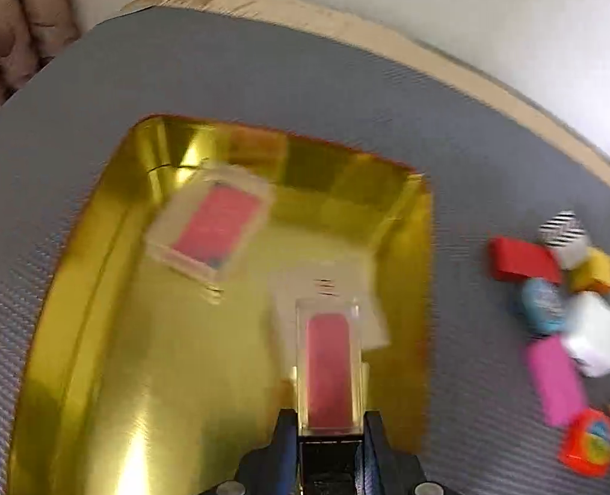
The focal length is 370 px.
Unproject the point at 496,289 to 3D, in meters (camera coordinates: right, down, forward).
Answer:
(0.135, 0.026, 0.237)

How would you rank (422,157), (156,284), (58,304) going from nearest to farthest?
1. (58,304)
2. (156,284)
3. (422,157)

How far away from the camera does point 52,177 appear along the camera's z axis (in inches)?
9.12

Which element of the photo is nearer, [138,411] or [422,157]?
[138,411]

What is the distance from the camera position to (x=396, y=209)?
22.3cm

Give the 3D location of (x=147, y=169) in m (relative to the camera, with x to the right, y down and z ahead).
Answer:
(-0.098, -0.052, 0.215)

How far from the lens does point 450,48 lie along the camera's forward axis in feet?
1.323

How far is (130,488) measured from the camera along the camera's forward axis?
0.145 metres

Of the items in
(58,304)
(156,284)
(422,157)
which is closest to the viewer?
(58,304)

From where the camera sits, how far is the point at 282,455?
83mm

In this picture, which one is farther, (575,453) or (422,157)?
(422,157)

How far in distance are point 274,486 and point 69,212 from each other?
0.754ft

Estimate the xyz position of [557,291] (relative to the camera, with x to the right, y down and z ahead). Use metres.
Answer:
(0.201, 0.026, 0.244)

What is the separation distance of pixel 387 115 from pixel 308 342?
0.260 m

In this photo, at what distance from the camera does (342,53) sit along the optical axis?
356 millimetres

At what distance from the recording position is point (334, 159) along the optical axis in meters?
0.214

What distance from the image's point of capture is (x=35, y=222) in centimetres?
21.2

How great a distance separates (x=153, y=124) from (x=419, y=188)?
0.159 metres

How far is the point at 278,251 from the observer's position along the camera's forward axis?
0.717 feet

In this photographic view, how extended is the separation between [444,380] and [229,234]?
0.497 feet

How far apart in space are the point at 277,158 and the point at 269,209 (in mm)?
31

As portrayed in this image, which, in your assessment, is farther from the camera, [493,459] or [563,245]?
[563,245]

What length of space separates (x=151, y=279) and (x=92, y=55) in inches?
11.75
